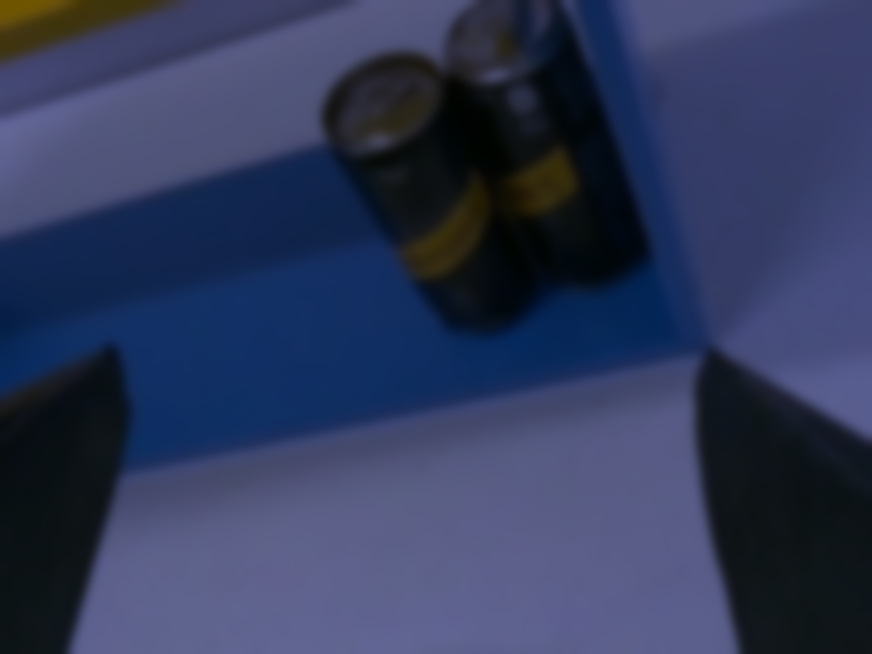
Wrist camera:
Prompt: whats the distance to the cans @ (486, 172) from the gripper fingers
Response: Around 0.303 metres to the cans @ (486, 172).

